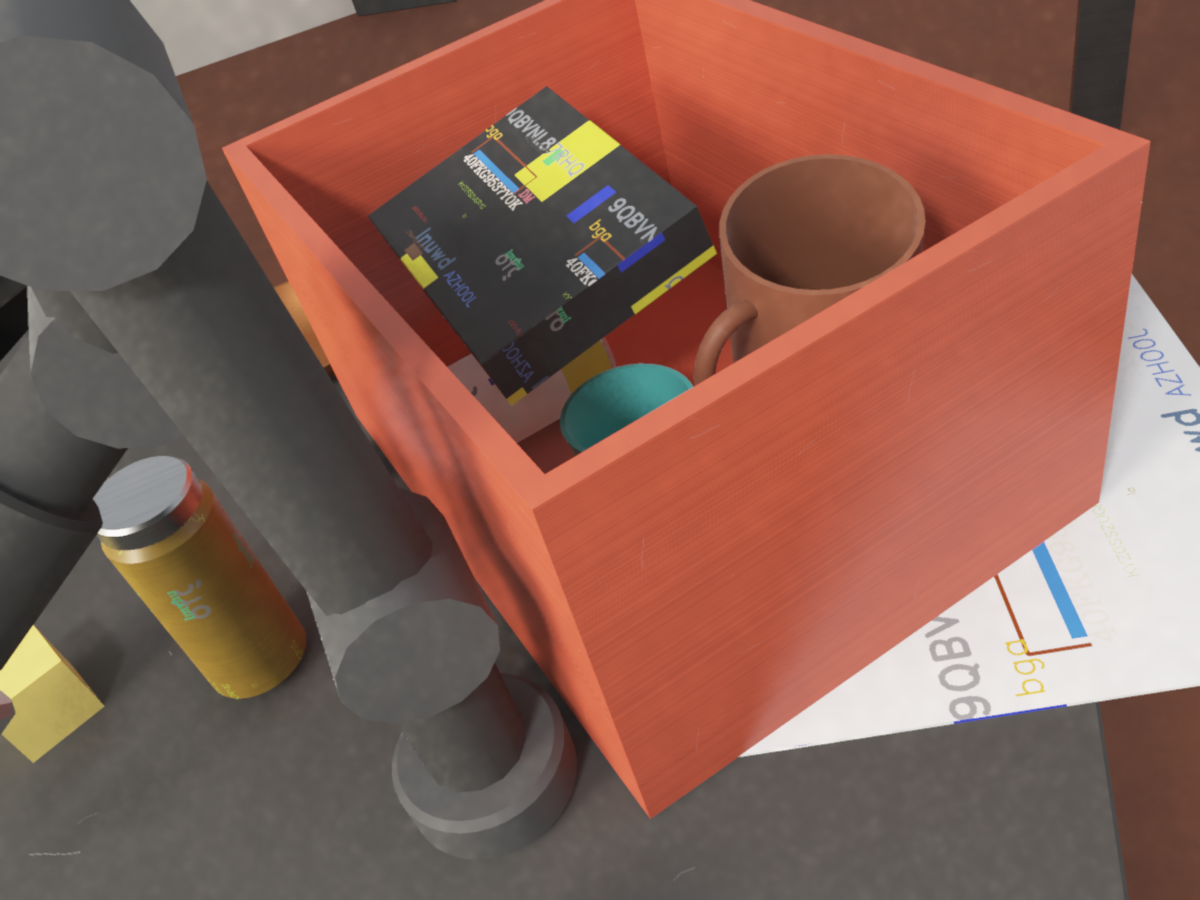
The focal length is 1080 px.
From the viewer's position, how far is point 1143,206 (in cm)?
191.2

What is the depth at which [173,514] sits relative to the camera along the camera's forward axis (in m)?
0.533

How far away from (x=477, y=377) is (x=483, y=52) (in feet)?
0.683

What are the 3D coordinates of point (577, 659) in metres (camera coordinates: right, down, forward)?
(-0.010, 0.089, 0.455)

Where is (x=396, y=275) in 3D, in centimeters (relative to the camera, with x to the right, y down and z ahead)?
(-14.0, -12.0, 73.8)

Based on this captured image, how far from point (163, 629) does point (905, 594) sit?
1.492ft

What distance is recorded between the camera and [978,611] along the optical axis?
1.830ft

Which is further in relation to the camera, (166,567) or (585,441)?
(585,441)

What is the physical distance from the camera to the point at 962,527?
527mm

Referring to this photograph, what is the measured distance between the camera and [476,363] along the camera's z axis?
0.691 meters

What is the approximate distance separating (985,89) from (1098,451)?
0.641 ft

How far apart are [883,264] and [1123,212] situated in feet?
0.387

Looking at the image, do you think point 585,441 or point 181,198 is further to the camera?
point 585,441

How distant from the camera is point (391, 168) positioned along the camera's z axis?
2.284 ft

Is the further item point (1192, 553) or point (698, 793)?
point (1192, 553)

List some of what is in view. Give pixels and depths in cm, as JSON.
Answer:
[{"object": "box", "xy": [541, 240], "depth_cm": 58.6}]

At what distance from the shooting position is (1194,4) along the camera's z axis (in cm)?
238.6

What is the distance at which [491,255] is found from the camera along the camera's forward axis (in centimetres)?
59.5
